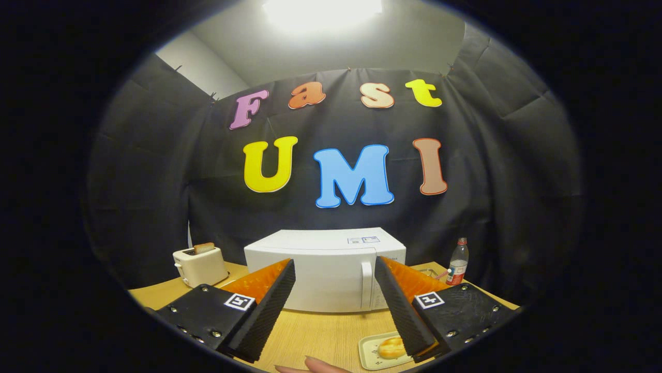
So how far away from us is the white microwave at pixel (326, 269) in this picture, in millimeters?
About 343 millimeters.
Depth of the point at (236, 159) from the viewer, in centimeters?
About 79.8 centimeters.
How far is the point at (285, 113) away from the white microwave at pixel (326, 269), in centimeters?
About 89.2 centimeters.
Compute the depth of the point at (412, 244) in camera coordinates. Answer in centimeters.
About 65.2 centimeters.
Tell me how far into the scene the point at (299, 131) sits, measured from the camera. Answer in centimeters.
About 79.3 centimeters.
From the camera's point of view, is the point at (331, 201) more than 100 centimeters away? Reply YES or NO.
NO.
